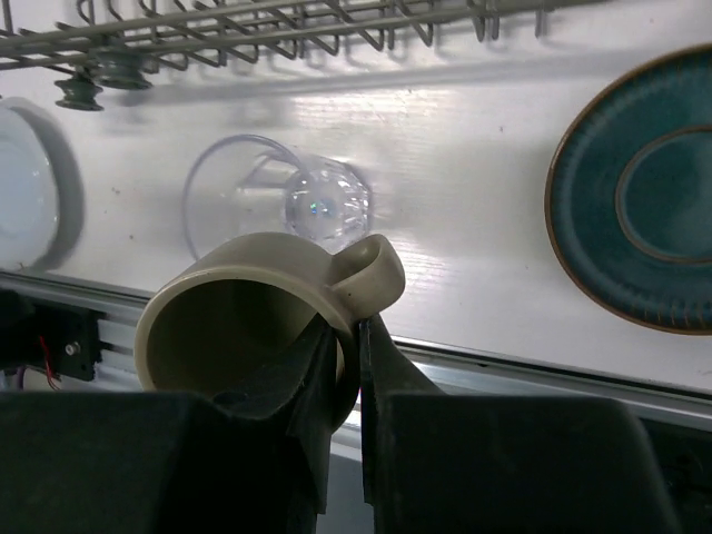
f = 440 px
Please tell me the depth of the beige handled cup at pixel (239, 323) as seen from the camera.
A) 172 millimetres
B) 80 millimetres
A)
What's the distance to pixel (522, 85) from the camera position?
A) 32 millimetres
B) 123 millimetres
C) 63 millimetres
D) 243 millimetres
D)
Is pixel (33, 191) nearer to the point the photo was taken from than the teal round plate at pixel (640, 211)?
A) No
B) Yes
A)
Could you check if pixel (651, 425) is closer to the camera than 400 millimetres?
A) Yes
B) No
A)
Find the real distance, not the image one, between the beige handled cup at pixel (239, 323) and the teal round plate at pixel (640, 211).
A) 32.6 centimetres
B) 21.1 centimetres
B)
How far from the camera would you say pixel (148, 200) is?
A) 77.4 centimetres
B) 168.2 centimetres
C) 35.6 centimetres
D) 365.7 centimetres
C)
